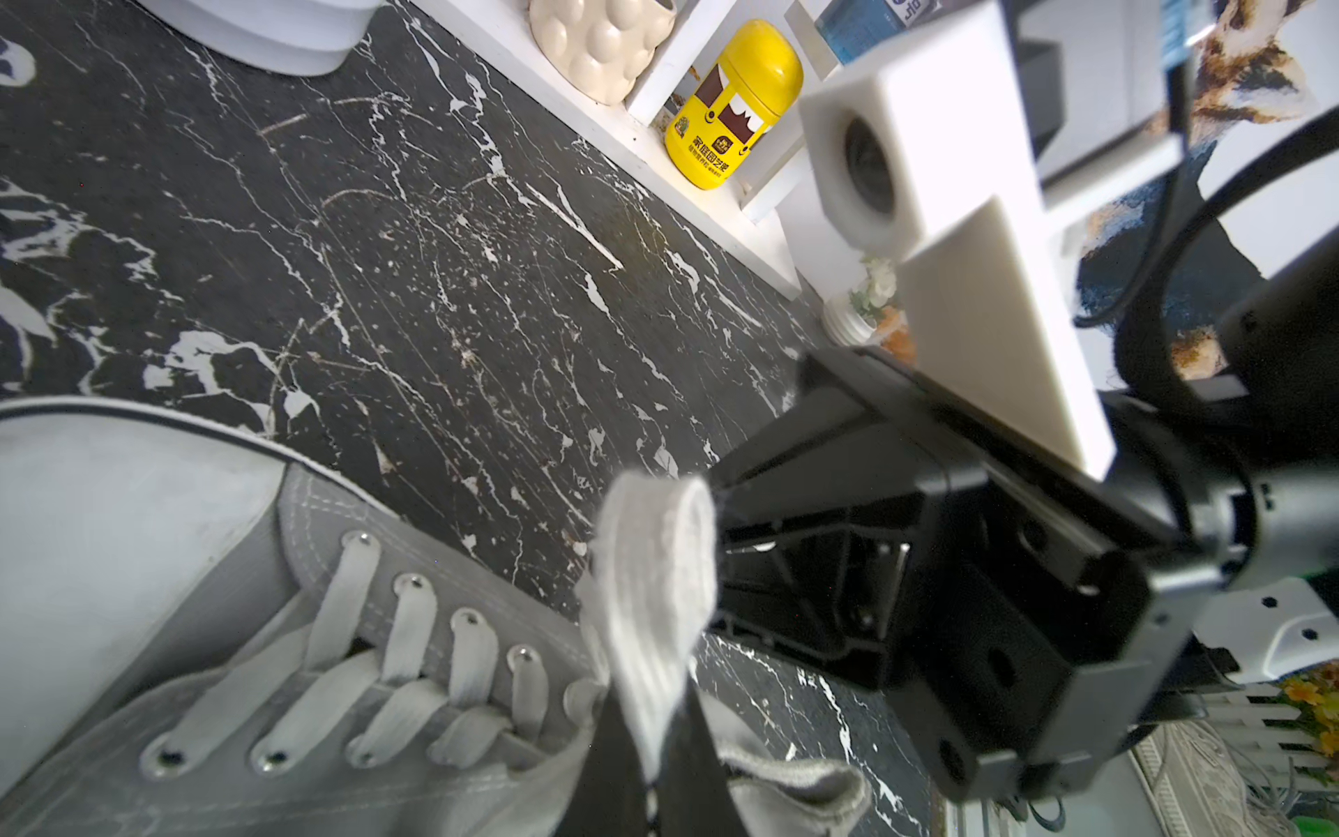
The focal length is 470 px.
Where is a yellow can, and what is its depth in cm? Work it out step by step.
Location: (750, 85)
Edge pixels: (702, 79), (765, 131)
Size in pixels = √((765 − 702)² + (131 − 79)²) = 82 px
True size ≈ 6.6 cm
Depth = focal length × true size ÷ size in pixels = 470 × 6.6 ÷ 82 = 37.8 cm
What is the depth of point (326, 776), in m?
0.10
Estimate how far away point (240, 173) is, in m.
0.18
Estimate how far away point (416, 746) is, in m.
0.12
